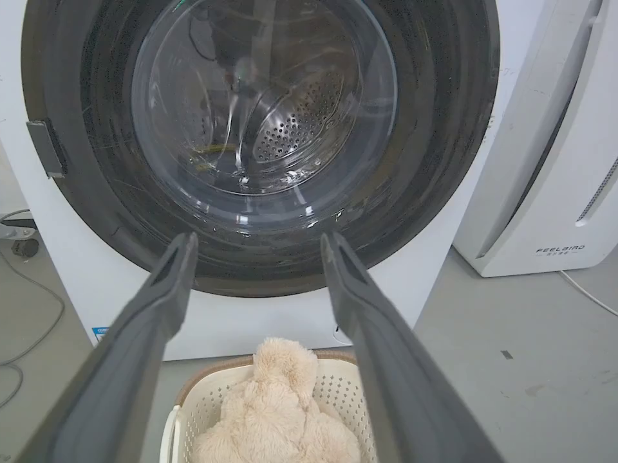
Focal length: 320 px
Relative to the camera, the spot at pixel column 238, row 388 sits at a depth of 449mm.
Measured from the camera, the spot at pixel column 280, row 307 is 546mm away.
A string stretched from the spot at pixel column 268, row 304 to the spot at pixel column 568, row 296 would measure 806mm.
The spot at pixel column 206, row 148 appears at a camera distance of 396mm.
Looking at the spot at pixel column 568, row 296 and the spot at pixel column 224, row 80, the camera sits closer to the spot at pixel column 224, row 80.
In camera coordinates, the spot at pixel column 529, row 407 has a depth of 627mm.
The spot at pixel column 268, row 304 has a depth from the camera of 536mm.
